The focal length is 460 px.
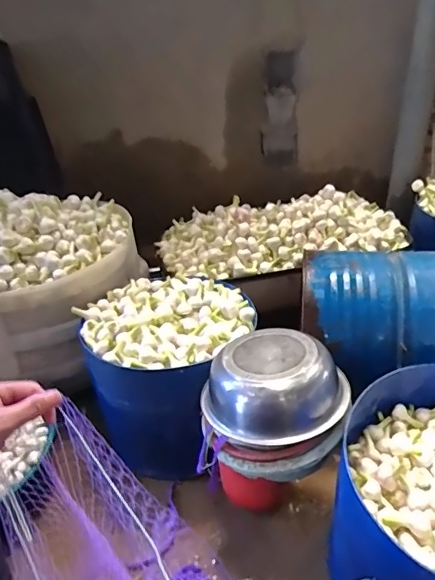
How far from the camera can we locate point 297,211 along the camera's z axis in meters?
2.237

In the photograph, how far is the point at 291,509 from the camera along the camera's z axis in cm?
142.6

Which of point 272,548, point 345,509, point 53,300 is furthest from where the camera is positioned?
point 53,300

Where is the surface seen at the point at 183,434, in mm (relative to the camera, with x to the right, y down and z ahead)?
(-112, 471, 1495)

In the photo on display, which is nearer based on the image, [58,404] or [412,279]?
[58,404]

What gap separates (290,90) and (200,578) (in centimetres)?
254.1

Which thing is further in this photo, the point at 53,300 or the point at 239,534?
the point at 53,300

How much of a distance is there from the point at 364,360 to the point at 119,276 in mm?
1017

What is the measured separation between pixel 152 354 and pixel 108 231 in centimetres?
78.5

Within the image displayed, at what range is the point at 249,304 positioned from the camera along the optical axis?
5.393 feet

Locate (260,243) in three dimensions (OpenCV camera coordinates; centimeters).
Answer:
(20.1, -21.7, 215.1)

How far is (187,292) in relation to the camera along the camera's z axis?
1.758 m

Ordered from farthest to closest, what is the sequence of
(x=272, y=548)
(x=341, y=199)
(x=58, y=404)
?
(x=341, y=199)
(x=272, y=548)
(x=58, y=404)

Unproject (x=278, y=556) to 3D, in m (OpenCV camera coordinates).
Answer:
(0.183, 0.793, 1.370)

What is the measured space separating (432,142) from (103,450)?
2.610 metres

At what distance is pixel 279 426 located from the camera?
1145mm

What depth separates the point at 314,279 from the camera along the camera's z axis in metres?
1.550

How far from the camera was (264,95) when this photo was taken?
8.355 ft

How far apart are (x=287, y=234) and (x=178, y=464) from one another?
114.1 centimetres

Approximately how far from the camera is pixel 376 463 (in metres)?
1.170

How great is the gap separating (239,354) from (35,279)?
3.135ft

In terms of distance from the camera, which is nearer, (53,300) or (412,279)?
(412,279)

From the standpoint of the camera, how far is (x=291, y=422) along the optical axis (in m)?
1.147
